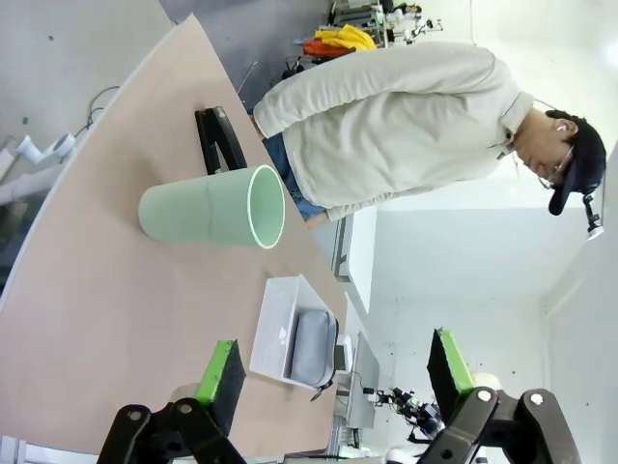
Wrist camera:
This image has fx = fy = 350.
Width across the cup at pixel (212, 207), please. Looks like 73 millimeters.
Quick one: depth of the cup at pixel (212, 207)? I'd say 333 millimeters.
